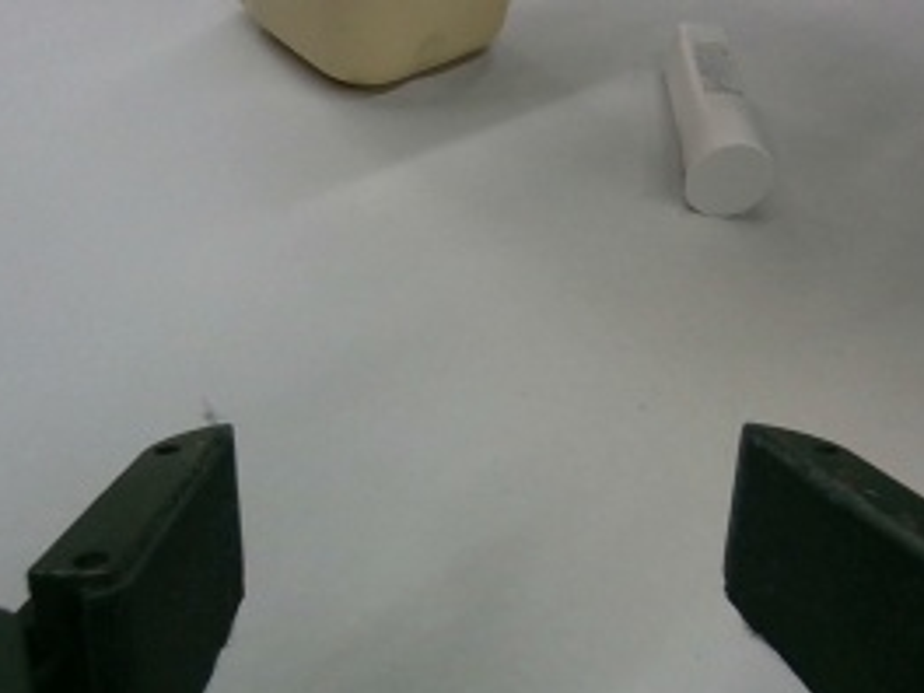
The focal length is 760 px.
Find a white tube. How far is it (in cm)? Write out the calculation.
Location: (726, 152)
Edges: (678, 125), (746, 113)
Size in the image = sqrt((746 - 678)^2 + (125 - 113)^2) = 69 px
Actual size ≈ 2.2 cm
Depth = focal length * actual size / size in the image = 760 * 2.2 / 69 = 24.2 cm
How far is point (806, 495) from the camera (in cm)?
8.5
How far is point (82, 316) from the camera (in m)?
0.20
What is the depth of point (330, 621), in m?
0.16
